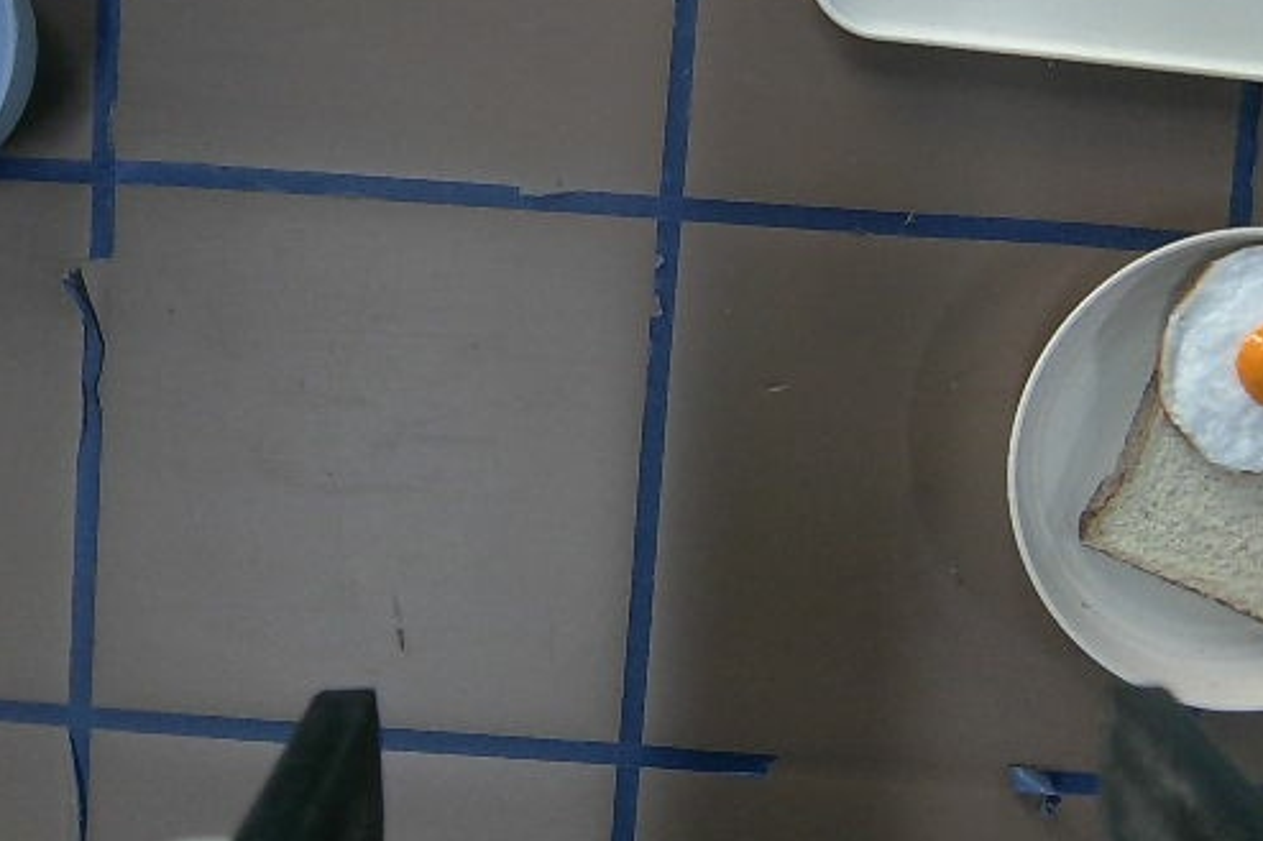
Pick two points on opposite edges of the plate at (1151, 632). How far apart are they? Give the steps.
Real size ≈ 19.8 cm
Edge pixels: (1228, 231), (1228, 709)
Size in the image = 709 - 231 = 478 px
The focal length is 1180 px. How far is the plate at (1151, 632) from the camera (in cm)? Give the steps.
Depth = focal length · real size / size in the image = 1180 · 19.8 / 478 = 48.9 cm
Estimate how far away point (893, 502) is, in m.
0.509
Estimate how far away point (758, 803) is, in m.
0.519
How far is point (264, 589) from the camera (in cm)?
51.5
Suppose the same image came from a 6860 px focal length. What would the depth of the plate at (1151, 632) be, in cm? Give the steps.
Depth = focal length · real size / size in the image = 6860 · 19.8 / 478 = 284.2 cm
